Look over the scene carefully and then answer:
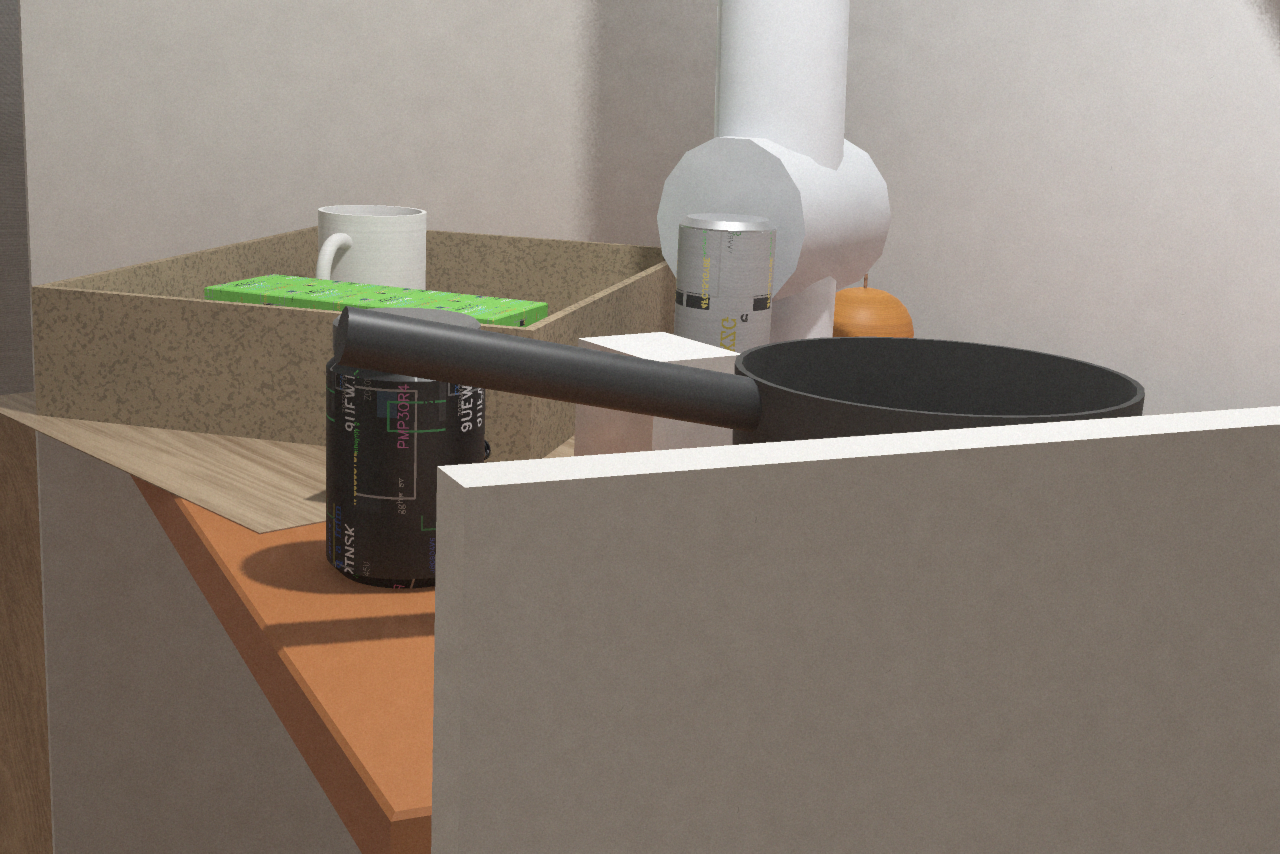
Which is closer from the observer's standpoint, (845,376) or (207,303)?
(845,376)

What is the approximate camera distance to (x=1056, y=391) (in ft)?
2.445

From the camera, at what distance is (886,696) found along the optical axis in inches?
17.35

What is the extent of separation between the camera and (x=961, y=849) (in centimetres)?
46.5

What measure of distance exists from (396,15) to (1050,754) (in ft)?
3.503

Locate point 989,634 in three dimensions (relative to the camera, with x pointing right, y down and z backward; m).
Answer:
(0.096, 0.057, -0.451)

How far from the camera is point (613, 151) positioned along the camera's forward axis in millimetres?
1500

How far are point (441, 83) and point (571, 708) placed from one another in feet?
3.583

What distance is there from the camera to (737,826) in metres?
0.429

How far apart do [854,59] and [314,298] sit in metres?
0.729

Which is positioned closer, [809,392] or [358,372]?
[358,372]

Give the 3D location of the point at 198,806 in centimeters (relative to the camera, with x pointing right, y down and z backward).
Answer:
(-39.5, 34.0, -147.0)

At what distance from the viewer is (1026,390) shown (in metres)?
0.757

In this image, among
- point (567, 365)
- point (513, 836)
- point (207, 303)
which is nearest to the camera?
point (513, 836)

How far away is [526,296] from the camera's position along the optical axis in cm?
127.7

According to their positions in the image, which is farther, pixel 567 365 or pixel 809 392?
pixel 809 392

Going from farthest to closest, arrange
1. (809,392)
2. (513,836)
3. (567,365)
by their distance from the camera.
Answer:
(809,392), (567,365), (513,836)

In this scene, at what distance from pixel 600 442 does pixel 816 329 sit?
21.7 centimetres

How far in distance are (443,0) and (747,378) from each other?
84.3 centimetres

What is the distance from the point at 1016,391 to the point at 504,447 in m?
0.277

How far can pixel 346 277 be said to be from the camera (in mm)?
1148

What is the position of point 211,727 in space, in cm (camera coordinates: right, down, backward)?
(-38.1, 26.7, -145.9)

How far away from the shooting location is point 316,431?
0.908 meters
